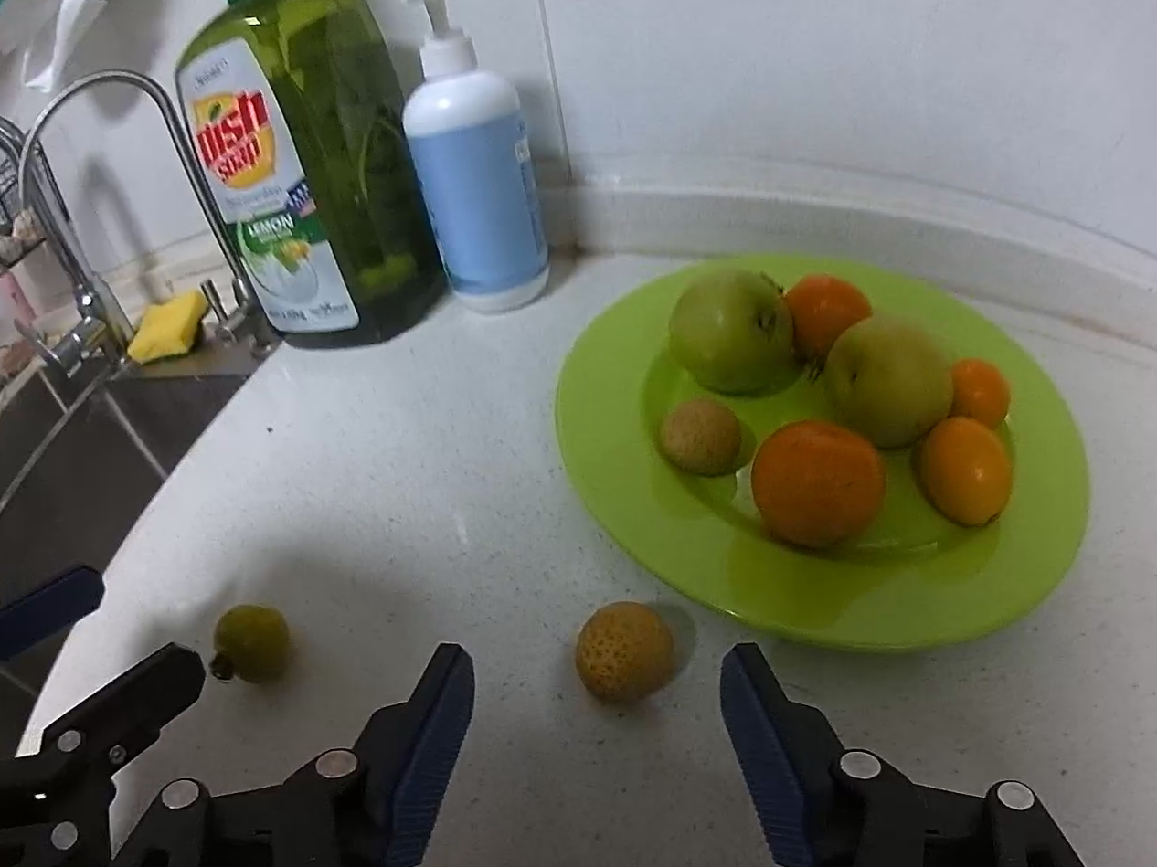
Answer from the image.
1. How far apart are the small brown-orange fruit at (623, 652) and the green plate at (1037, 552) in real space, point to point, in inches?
approximately 5.6 in
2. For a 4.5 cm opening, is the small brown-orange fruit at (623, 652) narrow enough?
yep
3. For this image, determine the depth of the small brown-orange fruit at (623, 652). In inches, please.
approximately 5.6 in
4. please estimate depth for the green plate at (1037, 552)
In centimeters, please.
approximately 14.5 cm
